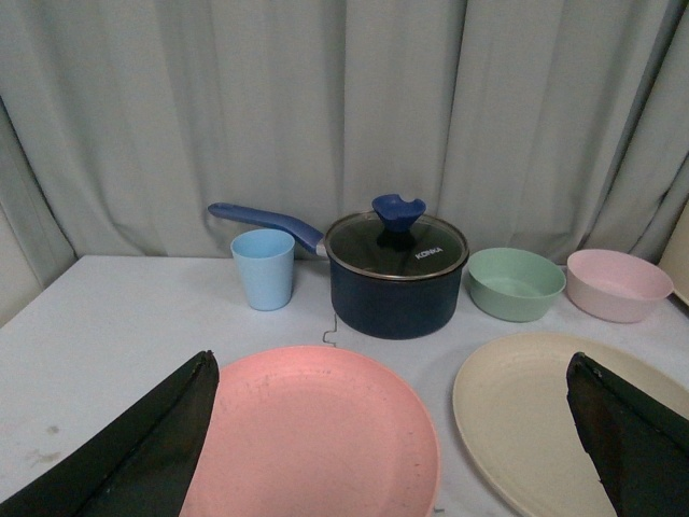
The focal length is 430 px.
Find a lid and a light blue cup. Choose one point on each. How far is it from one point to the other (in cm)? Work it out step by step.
Lid: pixel (432, 248), depth: about 49.2 cm
Light blue cup: pixel (269, 275), depth: about 51.1 cm
Offset across the image: about 19.2 cm
Depth offset = 51.1 - 49.2 = 1.9 cm
Distance = sqrt(offset across the image^2 + depth offset^2) = sqrt(19.2^2 + 1.9^2) = 19.3 cm
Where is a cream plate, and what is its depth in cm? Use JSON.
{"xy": [515, 422], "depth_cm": 39.2}
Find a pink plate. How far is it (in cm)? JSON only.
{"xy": [319, 431], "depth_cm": 38.4}
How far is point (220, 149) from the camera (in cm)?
54.5
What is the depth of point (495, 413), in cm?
40.2
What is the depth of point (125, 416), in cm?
7.6
